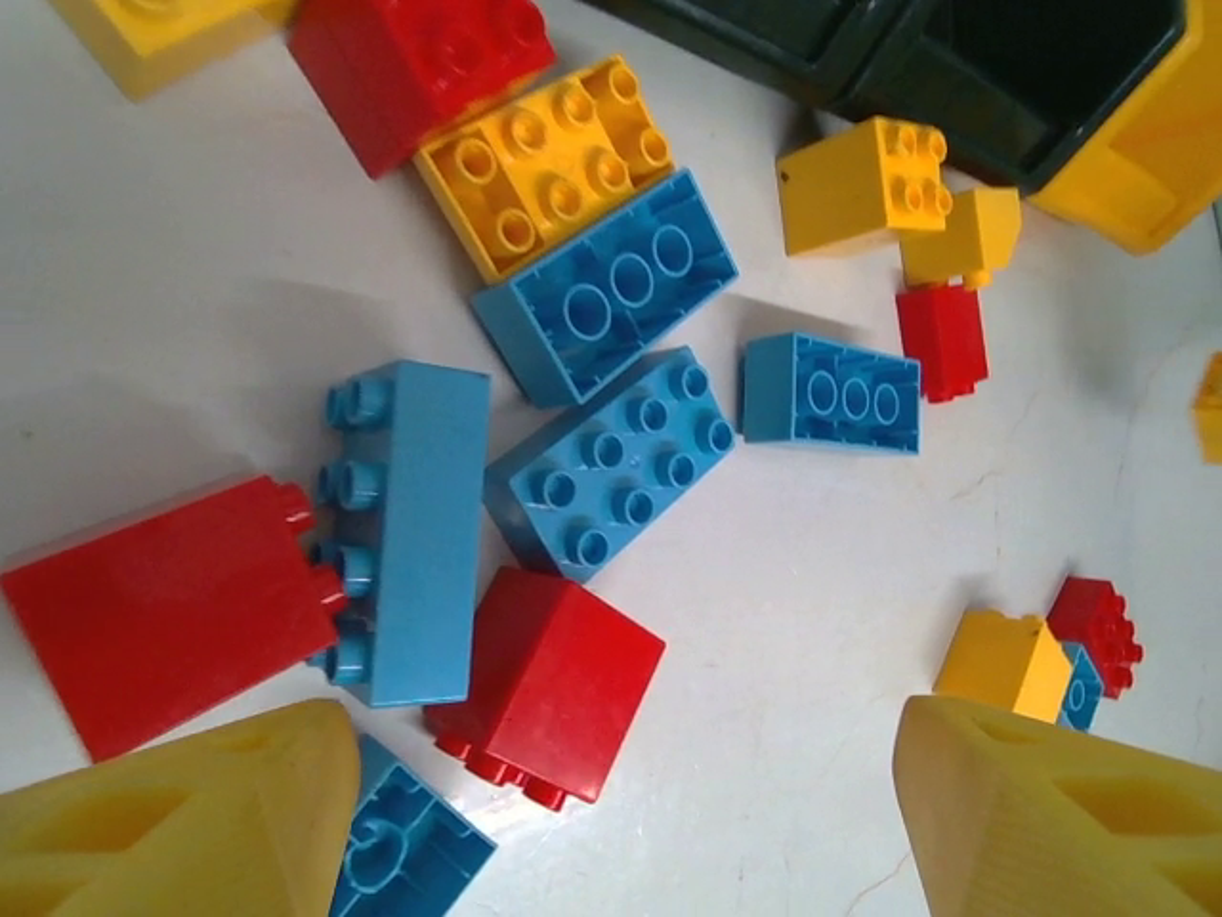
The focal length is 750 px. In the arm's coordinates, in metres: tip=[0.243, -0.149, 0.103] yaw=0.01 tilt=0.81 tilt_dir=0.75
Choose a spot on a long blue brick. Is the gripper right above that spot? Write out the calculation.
Long blue brick: pixel (409, 524)
Spot straight below the gripper: (433, 662)
Error right in the image ~ -0.005 m
Error up in the image ~ 0.025 m
Image right, in the arm's axes = (cos(yaw), sin(yaw)) = (cos(0.01), sin(0.01)) = (1.000, 0.010)
Image up, in the arm's axes = (-sin(yaw), cos(yaw)) = (-0.010, 1.000)
Move = error right * image right + error up * image up = -0.005 * (1.000, 0.010) + 0.025 * (-0.010, 1.000) = (-0.005, 0.025) m
Target = tip + move = (0.243, -0.149) + (-0.005, 0.025) = (0.238, -0.124) m
Distance to move = sqrt((-0.005)**2 + 0.025**2) = 0.025 m
Lined up (within 0.02 m)? 0.025 >= 0.02, so no
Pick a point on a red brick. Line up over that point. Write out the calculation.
Red brick: pixel (552, 679)
Spot straight below the gripper: (433, 662)
Error right in the image ~ 0.026 m
Error up in the image ~ -0.007 m
Image right, in the arm's axes = (cos(yaw), sin(yaw)) = (cos(0.01), sin(0.01)) = (1.000, 0.010)
Image up, in the arm's axes = (-sin(yaw), cos(yaw)) = (-0.010, 1.000)
Move = error right * image right + error up * image up = 0.026 * (1.000, 0.010) + (-0.007) * (-0.010, 1.000) = (0.026, -0.007) m
Target = tip + move = (0.243, -0.149) + (0.026, -0.007) = (0.269, -0.156) m
Distance to move = sqrt(0.026**2 + (-0.007)**2) = 0.027 m
Lined up before moving (within 0.02 m)? 0.027 >= 0.02, so no
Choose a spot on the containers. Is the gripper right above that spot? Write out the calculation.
Containers: pixel (1030, 86)
Spot straight below the gripper: (433, 662)
Error right in the image ~ 0.201 m
Error up in the image ~ 0.166 m
Image right, in the arm's axes = (cos(yaw), sin(yaw)) = (cos(0.01), sin(0.01)) = (1.000, 0.010)
Image up, in the arm's axes = (-sin(yaw), cos(yaw)) = (-0.010, 1.000)
Move = error right * image right + error up * image up = 0.201 * (1.000, 0.010) + 0.166 * (-0.010, 1.000) = (0.199, 0.168) m
Target = tip + move = (0.243, -0.149) + (0.199, 0.168) = (0.442, 0.019) m
Distance to move = sqrt(0.199**2 + 0.168**2) = 0.260 m
Lined up (within 0.02 m)? 0.260 >= 0.02, so no
